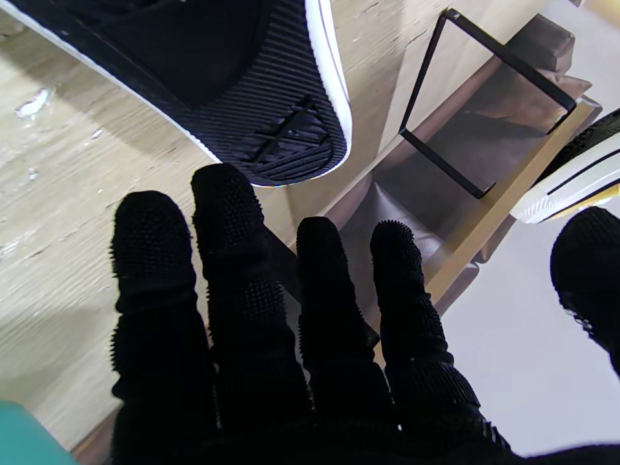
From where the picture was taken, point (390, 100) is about 15 in away.
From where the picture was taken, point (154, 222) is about 4 in away.
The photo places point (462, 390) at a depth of 4 in.
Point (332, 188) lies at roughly 18 in from the camera.
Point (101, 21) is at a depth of 3 in.
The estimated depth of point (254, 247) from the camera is 4 in.
